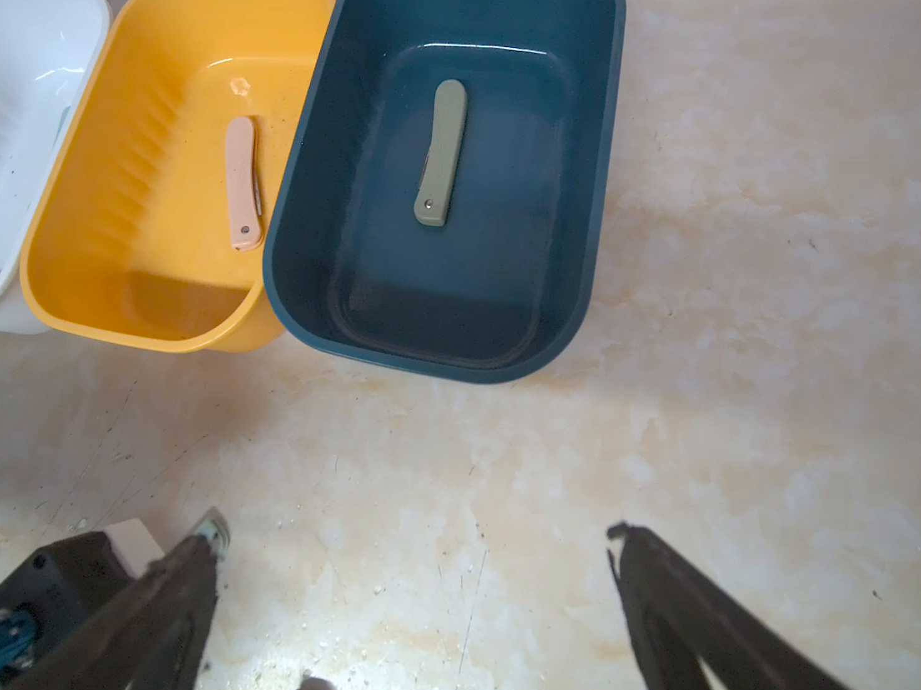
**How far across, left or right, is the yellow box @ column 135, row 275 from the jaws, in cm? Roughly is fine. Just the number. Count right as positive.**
-21

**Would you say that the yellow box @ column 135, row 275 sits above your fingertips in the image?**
yes

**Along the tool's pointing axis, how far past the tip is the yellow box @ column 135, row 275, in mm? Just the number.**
233

